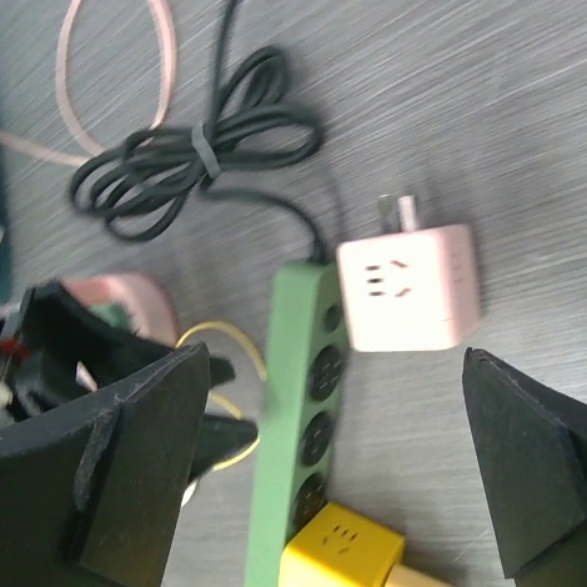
Which direction, right or left, should a viewer glance to move from the plug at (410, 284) over to the green socket strip in this picture? left
Seen from the camera, in which direction would pushing the green socket strip sideways never bring it nearer to the plug: right or left? left
